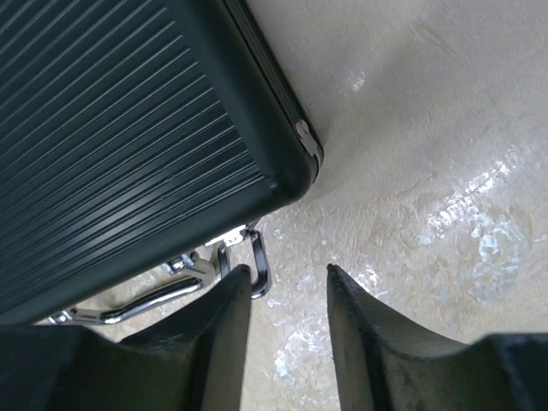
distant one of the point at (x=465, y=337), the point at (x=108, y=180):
the point at (x=465, y=337)
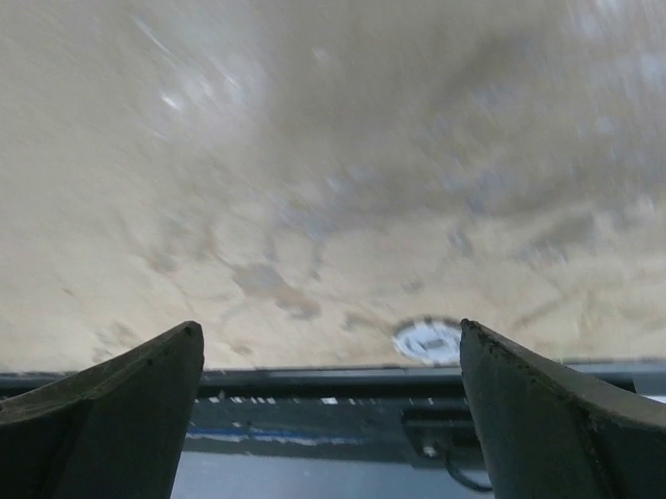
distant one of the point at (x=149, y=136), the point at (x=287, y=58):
the point at (x=149, y=136)
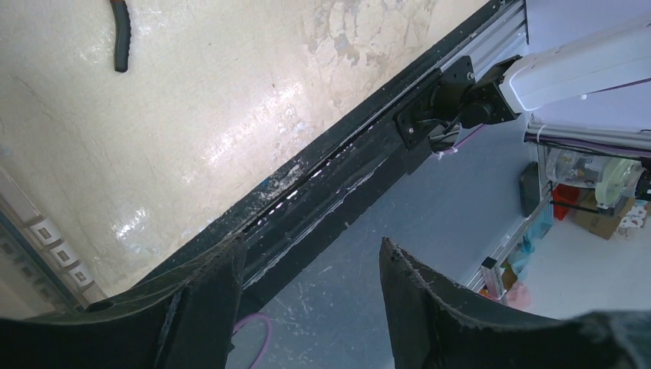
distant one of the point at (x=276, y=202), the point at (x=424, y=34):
the point at (x=424, y=34)
